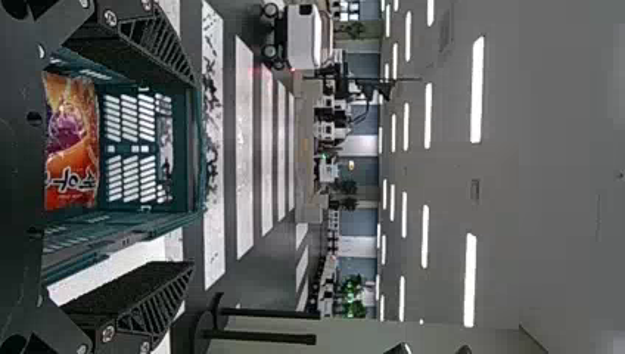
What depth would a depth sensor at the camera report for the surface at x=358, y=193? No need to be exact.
About 14.3 m.
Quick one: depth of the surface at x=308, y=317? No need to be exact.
About 2.7 m.
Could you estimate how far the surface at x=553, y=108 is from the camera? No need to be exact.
About 2.5 m.
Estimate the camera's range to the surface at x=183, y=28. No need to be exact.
About 2.1 m.
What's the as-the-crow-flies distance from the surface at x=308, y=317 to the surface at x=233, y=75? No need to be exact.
About 2.3 m.
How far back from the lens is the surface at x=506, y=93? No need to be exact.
About 3.2 m.
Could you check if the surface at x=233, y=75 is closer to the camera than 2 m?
No.
